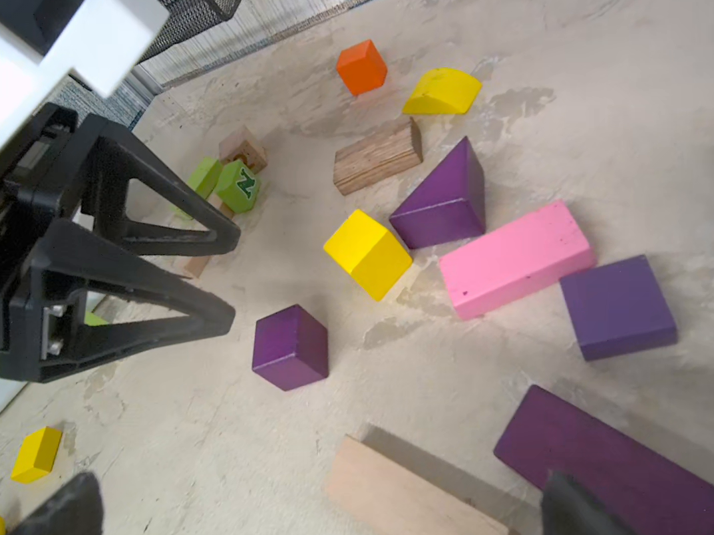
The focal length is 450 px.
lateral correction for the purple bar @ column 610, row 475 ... Right
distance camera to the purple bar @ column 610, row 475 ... 14.1cm
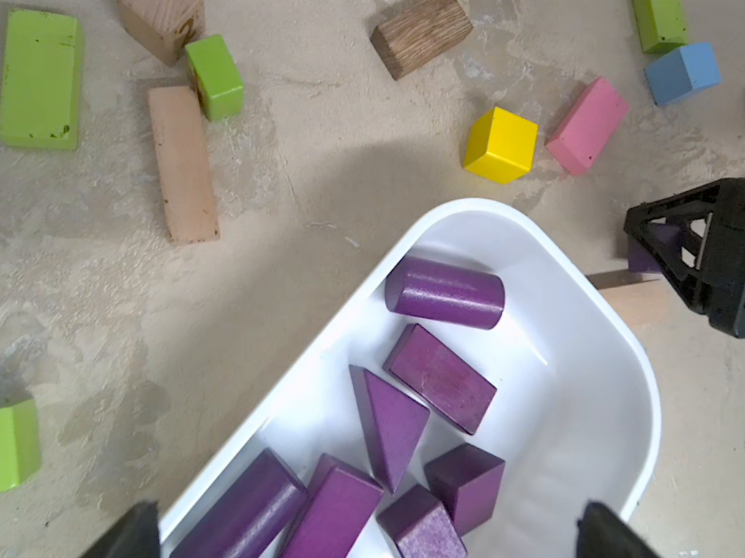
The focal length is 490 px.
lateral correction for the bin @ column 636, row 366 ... Right
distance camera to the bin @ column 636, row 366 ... 24.6cm
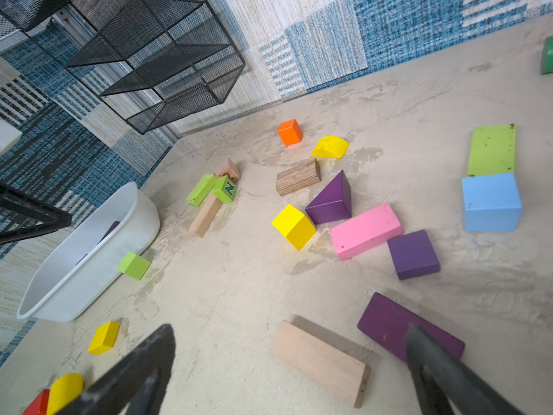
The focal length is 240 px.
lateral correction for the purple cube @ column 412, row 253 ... Right
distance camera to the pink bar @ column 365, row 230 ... 21.6cm
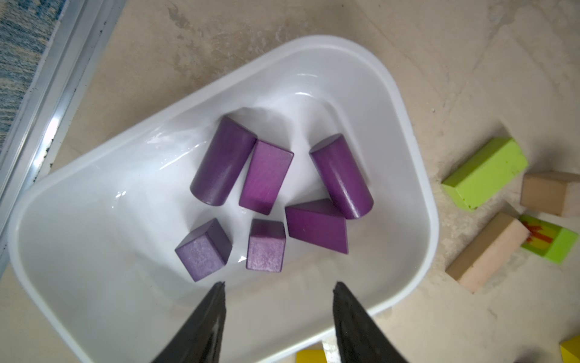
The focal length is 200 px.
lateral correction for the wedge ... Right
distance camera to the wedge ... 15.9cm
